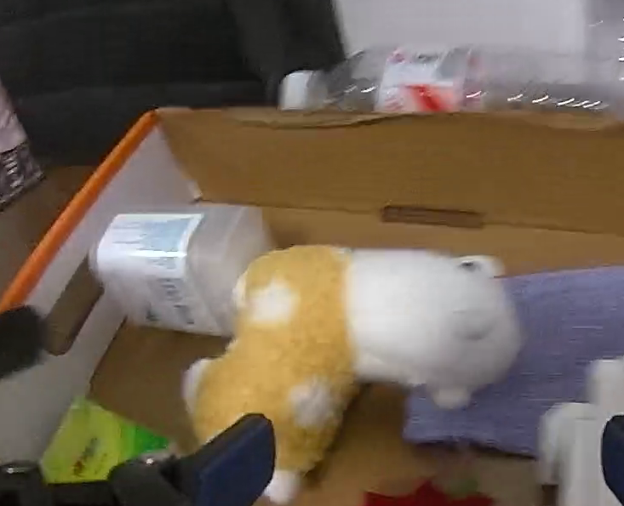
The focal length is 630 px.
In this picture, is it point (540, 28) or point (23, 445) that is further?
point (540, 28)

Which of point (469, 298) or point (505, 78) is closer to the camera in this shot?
point (469, 298)

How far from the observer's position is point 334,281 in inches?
9.91

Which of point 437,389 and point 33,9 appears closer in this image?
point 437,389

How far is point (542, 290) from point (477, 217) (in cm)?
6.2

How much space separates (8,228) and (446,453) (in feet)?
1.24

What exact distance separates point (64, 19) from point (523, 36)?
1.038 ft

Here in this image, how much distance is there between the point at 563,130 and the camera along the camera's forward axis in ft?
0.87

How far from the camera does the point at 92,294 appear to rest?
325 millimetres

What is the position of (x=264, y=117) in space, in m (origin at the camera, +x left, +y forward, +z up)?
(0.027, 0.333, 0.071)

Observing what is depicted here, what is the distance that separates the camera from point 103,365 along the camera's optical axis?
0.33 m

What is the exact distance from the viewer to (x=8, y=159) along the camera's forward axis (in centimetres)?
53.4

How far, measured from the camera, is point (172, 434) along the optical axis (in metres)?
0.29

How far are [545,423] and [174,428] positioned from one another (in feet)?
0.56

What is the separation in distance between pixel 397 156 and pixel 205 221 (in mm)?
102

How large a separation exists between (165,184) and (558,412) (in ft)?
0.85

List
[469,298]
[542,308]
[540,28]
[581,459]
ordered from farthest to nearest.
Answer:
[540,28] > [542,308] > [469,298] > [581,459]

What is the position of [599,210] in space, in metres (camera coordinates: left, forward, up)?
(-0.139, 0.287, 0.022)

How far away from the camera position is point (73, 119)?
458mm

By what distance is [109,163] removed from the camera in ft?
1.09

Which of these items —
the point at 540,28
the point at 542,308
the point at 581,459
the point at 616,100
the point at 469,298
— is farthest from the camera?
the point at 540,28

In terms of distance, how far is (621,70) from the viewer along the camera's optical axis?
34.2cm

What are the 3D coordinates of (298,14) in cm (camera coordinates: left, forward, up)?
(1.4, 40.1, 15.7)
